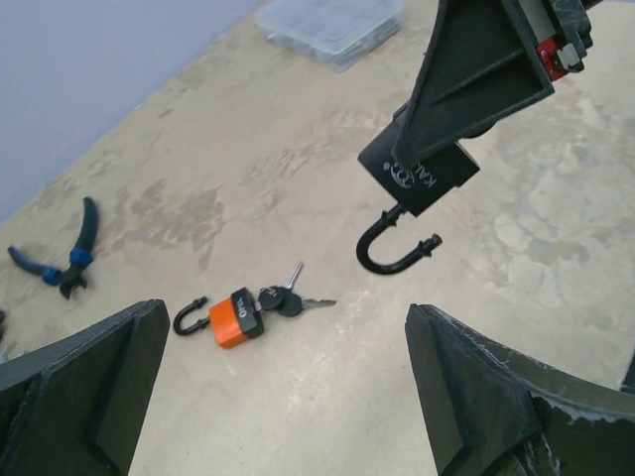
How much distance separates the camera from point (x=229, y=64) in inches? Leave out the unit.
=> 27.0
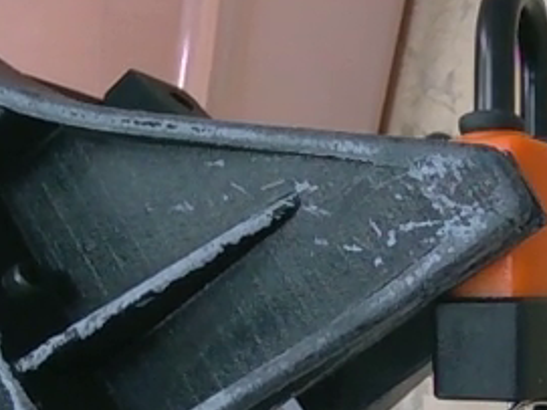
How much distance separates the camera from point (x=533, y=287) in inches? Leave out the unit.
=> 5.1
